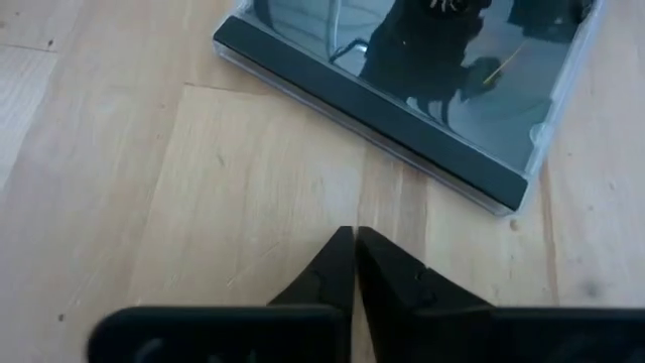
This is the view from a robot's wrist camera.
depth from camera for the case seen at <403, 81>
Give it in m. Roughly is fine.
0.12 m
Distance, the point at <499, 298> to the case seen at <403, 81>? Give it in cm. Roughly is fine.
8 cm
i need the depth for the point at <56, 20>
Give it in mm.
120 mm
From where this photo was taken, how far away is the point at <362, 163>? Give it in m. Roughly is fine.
0.11 m
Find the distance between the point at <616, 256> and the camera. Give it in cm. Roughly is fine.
11 cm
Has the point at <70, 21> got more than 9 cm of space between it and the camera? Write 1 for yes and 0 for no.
1
